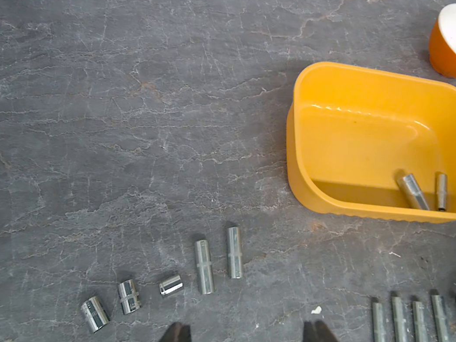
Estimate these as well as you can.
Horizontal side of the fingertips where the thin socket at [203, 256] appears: left
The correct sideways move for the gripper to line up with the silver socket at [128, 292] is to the left.
